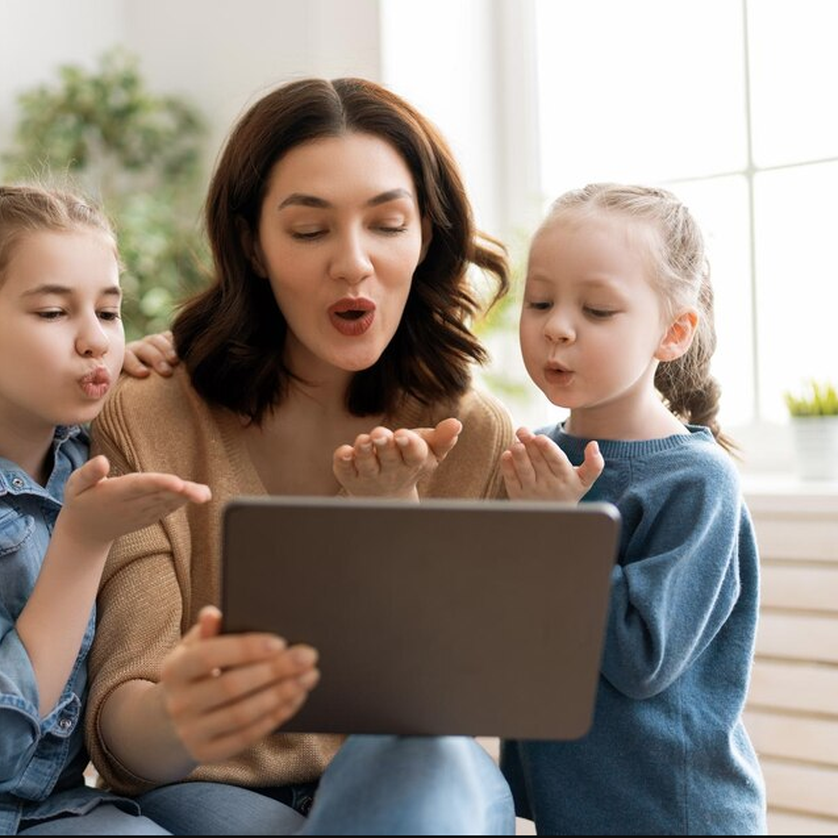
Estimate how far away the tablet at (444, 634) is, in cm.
96.4
